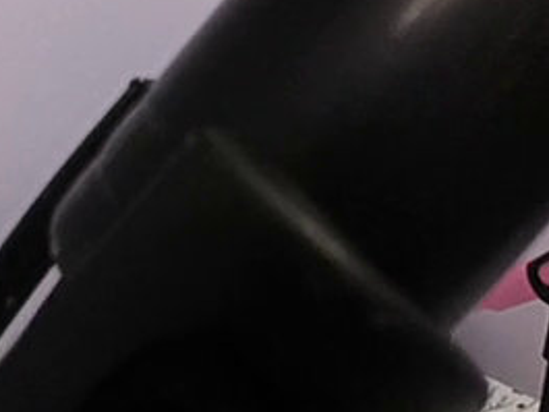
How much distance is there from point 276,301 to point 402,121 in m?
0.01

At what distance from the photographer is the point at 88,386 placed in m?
0.04

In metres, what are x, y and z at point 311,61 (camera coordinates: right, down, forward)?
(0.003, -0.010, 0.047)

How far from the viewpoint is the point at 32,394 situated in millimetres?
45

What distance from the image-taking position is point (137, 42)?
1.953 ft

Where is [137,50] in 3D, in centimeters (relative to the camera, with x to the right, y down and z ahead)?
(-11.8, -13.6, 59.7)

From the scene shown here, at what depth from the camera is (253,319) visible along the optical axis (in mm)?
44

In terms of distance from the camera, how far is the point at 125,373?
0.04 m

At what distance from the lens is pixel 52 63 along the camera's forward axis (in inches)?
21.95

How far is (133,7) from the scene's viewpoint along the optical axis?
0.59 metres

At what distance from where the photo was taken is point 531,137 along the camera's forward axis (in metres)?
0.05

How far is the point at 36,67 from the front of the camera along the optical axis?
1.806 ft

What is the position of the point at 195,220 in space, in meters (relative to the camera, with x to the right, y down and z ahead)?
(-0.005, 0.001, 0.044)

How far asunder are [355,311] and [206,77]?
1.9 cm

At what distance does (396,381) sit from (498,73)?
22 millimetres
